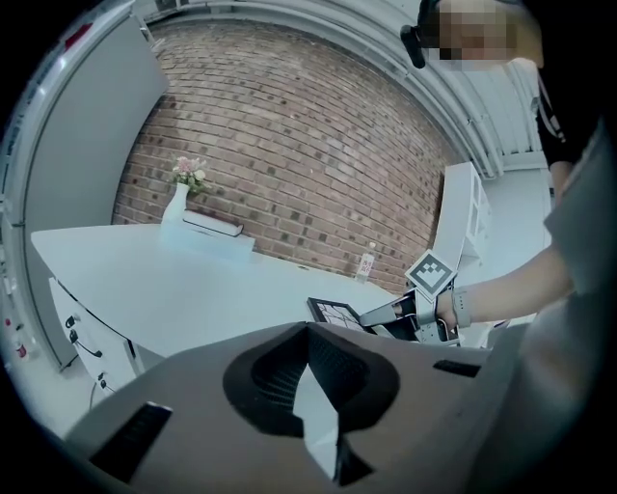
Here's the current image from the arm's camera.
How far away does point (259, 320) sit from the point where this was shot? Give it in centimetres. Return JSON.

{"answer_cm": 22.1}

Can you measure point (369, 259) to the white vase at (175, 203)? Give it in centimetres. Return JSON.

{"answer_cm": 94.3}

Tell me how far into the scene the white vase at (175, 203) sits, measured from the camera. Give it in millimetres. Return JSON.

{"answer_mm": 459}

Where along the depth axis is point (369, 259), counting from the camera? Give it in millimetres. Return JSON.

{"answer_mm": 732}

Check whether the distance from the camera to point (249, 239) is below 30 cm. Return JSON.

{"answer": false}

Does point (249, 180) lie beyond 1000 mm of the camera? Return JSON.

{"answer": false}

